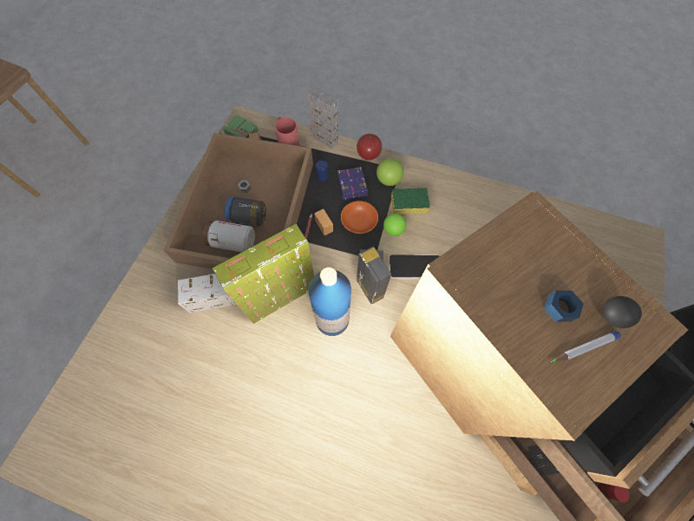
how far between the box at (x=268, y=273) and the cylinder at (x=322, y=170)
Best guess: 44.4 centimetres.
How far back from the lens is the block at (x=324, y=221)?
About 103.5 centimetres.
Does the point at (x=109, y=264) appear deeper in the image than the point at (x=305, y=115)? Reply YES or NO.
NO
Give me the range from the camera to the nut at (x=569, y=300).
About 51.4 centimetres.
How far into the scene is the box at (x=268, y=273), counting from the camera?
Looks like 77.3 centimetres.
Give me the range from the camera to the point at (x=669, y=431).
I'd estimate 47.3 centimetres.
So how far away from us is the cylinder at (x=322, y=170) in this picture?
109.5 centimetres from the camera.
